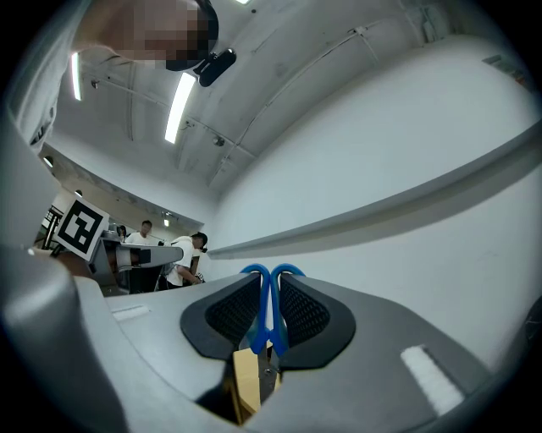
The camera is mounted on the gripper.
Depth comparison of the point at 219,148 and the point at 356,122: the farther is the point at 219,148.
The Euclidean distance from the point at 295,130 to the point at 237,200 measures 1.3 m.
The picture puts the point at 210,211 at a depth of 2.8 m.
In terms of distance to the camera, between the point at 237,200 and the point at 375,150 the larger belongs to the point at 237,200.
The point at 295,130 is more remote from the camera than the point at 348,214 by 0.8 m.
